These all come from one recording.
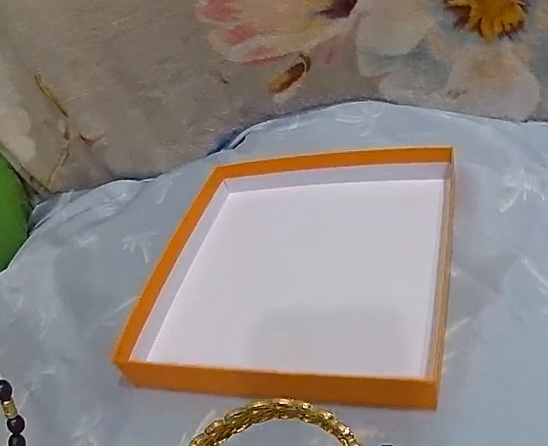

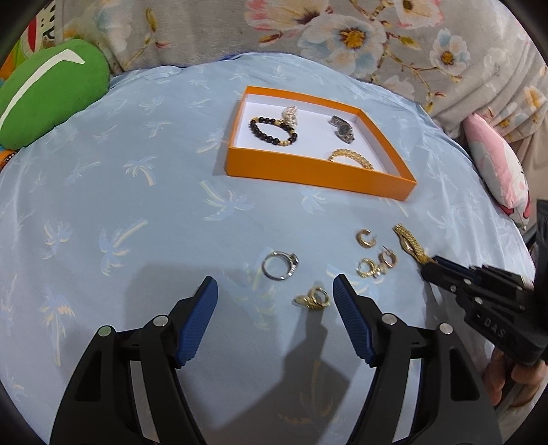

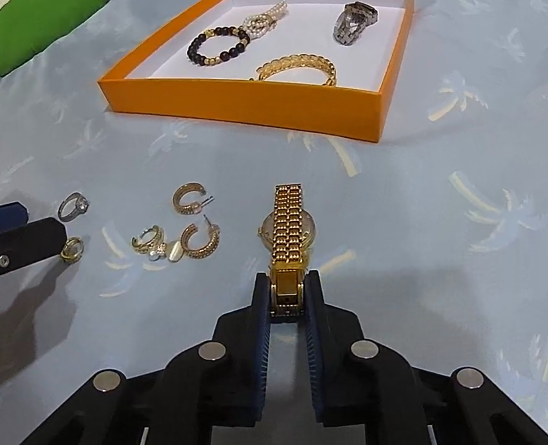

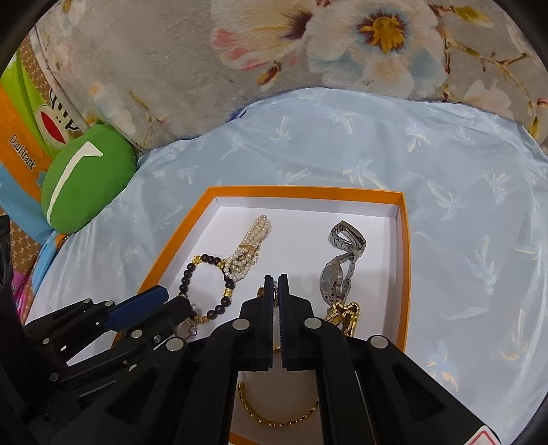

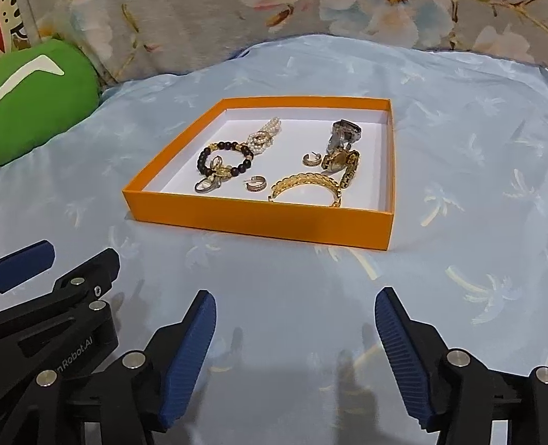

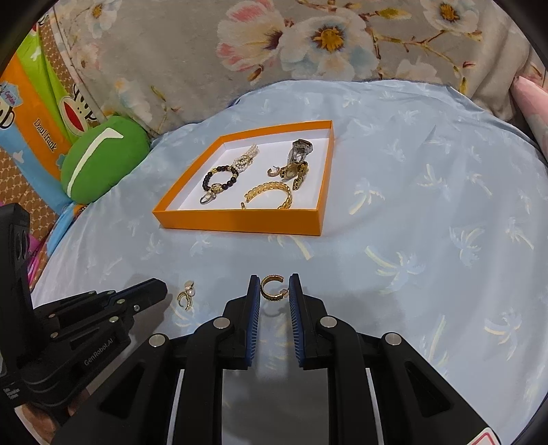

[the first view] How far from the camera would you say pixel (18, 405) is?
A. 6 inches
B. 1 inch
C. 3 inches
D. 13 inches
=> D. 13 inches
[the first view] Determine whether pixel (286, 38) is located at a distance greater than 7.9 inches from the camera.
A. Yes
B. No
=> A. Yes
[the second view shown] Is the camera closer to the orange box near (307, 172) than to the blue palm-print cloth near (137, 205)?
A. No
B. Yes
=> A. No
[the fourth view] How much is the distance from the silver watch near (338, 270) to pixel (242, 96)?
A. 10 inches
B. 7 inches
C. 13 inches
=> C. 13 inches
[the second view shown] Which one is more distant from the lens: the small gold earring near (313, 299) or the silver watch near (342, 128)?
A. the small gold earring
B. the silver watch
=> B. the silver watch
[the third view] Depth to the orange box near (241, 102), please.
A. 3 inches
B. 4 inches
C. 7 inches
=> C. 7 inches
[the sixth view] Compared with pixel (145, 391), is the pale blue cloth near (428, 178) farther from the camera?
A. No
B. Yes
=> B. Yes
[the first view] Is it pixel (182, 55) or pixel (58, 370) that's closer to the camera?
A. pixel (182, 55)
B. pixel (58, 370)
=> B. pixel (58, 370)
